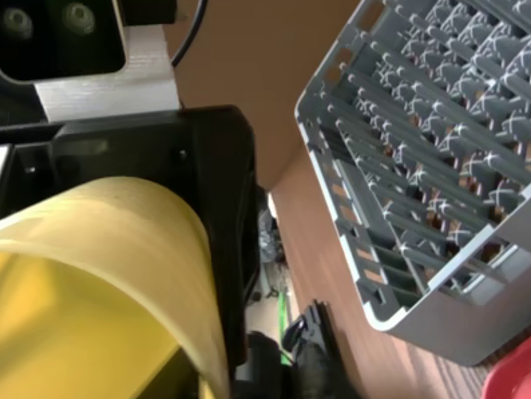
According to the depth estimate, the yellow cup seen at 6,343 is 0.11 m from the camera.
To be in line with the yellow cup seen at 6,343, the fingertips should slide 0.06 m left.
